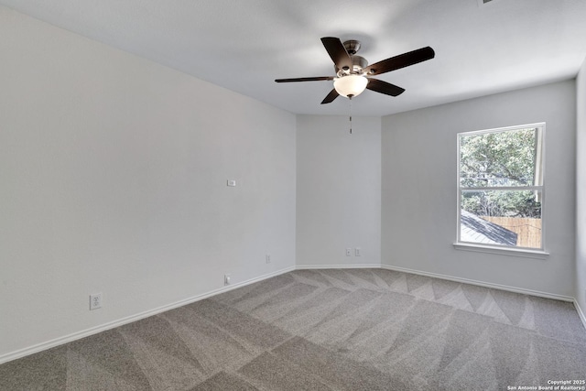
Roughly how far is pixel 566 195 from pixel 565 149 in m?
0.51

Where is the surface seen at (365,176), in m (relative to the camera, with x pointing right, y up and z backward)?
(1.20, 0.32, -4.54)

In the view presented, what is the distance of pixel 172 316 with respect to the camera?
2.68 metres

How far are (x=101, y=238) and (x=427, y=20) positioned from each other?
3.15 m

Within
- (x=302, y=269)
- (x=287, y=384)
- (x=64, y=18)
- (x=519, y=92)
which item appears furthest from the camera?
(x=302, y=269)

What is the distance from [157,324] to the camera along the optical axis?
8.25 ft

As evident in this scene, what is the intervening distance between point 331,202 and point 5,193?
12.1 ft

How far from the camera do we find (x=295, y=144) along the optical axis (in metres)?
4.47

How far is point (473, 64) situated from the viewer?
8.78 feet

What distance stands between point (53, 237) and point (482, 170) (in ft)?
15.5

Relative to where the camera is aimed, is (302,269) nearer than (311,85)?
No

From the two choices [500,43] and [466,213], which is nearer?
[500,43]

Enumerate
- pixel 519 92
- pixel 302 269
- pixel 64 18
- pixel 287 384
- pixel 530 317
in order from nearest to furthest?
pixel 287 384 < pixel 64 18 < pixel 530 317 < pixel 519 92 < pixel 302 269

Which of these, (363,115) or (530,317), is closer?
(530,317)

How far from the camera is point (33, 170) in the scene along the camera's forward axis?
2045 millimetres

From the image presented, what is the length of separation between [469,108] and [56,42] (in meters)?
4.51

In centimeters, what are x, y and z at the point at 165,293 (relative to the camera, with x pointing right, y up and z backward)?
(-132, -101, -283)

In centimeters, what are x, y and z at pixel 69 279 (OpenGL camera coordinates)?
(-180, -68, -221)

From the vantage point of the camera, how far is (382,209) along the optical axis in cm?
454

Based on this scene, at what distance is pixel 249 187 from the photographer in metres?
3.72

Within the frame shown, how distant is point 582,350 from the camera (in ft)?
6.98

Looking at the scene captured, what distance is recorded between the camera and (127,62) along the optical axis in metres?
2.55

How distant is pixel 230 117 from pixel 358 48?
178cm
